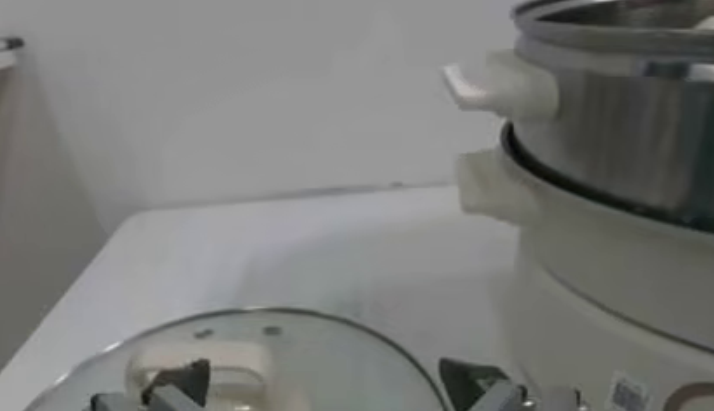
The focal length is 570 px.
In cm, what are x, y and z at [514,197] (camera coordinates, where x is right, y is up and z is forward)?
(8.1, 0.4, 31.0)

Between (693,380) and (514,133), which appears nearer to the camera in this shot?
(693,380)

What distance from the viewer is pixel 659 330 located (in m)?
0.266

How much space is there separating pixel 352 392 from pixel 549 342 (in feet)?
0.405

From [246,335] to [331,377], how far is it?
7.9cm

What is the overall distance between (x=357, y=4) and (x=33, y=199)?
0.454m

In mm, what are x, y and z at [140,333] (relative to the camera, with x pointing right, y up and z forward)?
(-173, -102, 436)

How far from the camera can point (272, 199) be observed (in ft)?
2.241

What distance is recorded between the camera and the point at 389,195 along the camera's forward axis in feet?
2.187

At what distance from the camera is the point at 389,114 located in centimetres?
65.6

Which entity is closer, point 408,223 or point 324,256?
point 324,256

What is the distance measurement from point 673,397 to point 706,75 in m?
0.141

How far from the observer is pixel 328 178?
2.239 ft

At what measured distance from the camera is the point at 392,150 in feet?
2.206

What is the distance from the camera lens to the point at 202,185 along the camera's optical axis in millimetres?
679

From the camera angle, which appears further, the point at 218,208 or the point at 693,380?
the point at 218,208

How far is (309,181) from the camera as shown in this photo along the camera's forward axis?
682 millimetres
